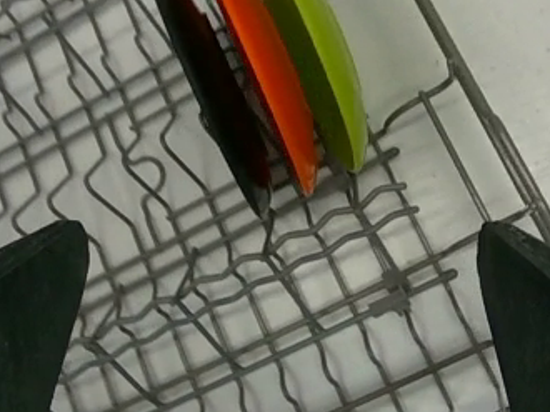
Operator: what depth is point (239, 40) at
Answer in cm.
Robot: 28.3 cm
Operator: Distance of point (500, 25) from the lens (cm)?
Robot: 38.8 cm
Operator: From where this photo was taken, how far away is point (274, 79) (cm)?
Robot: 28.7 cm
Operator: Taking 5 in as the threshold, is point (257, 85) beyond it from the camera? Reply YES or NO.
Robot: YES
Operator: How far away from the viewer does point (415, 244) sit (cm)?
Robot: 39.3 cm
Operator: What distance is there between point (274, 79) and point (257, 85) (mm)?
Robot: 8 mm
